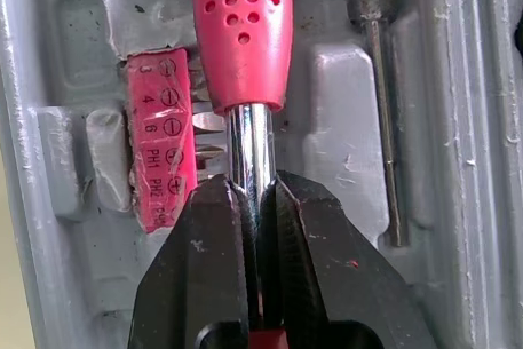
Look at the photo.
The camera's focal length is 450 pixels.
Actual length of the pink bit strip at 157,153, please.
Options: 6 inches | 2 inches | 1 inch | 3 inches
2 inches
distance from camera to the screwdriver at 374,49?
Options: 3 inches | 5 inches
5 inches
